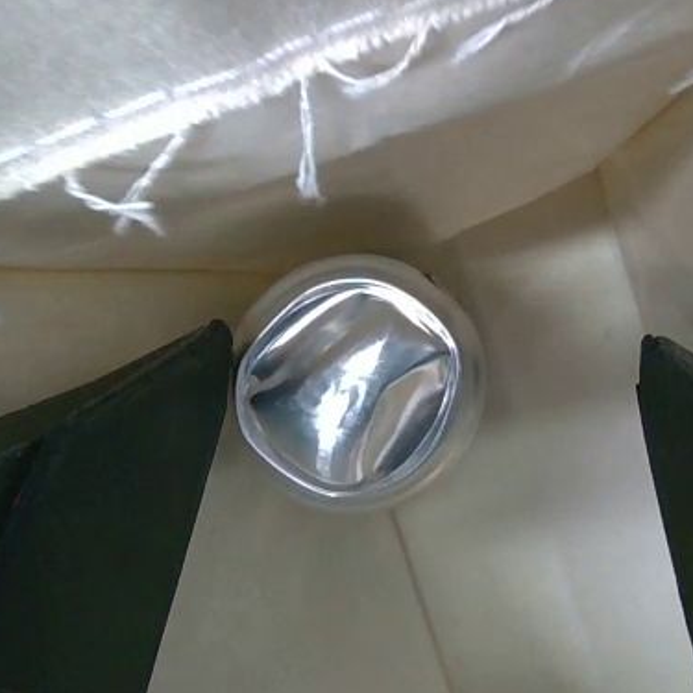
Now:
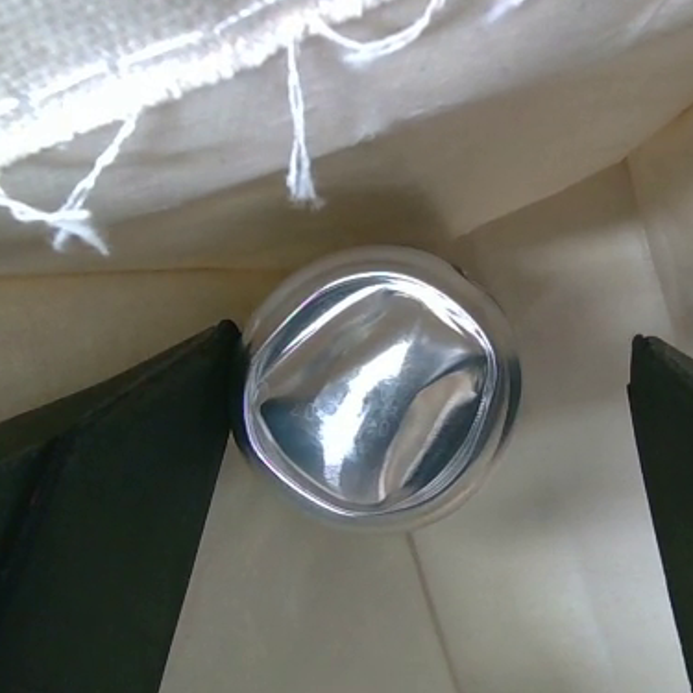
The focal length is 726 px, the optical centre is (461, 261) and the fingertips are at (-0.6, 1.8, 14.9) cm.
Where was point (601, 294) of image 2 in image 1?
[575, 294]
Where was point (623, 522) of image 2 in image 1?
[598, 514]
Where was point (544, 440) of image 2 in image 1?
[524, 437]
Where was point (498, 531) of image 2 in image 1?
[481, 522]
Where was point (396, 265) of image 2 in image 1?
[372, 272]
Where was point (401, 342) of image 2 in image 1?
[376, 340]
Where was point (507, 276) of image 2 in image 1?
[488, 277]
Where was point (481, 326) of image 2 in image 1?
[446, 326]
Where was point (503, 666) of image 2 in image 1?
[488, 651]
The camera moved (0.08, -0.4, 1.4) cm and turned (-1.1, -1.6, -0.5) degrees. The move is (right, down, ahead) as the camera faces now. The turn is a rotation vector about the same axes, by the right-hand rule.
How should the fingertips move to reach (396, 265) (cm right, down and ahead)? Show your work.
Match in image 1: (372, 272)
Lens distortion: small
Corrected for the turn = (372, 272) rotated by (1.1, 1.6, 0.5) degrees = (392, 257)
Shift in y = 257 - 265 = -8 px, too small to triangulate
Depth ≈ 13.6 cm
Right of the camera = (x - centre x) * depth / focal length = (396 - 461) * 13.6 / 726 = -1.2 cm
Down from the camera = (y - centre y) * depth / focal length = (265 - 261) * 13.6 / 726 = 0.1 cm
Offset = (right, down, depth) - fingertips = (-1.2, 0.1, 13.6) - (-0.6, 1.8, 14.9) = (-0.6, -1.7, -1.3) cm
Would the fingertips close on that exact spot? no
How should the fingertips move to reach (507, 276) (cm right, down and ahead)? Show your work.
Match in image 1: (488, 277)
Lens distortion: small, but the point shifts too little to triangulate reliably
Depth ≈ 28.1 cm
Right of the camera = (x - centre x) * depth / focal length = (507 - 461) * 28.1 / 726 = 1.8 cm
Down from the camera = (y - centre y) * depth / focal length = (276 - 261) * 28.1 / 726 = 0.6 cm
Offset = (right, down, depth) - fingertips = (1.8, 0.6, 28.1) - (-0.6, 1.8, 14.9) = (2.4, -1.2, 13.2) cm
Would the fingertips close on that exact spot? no
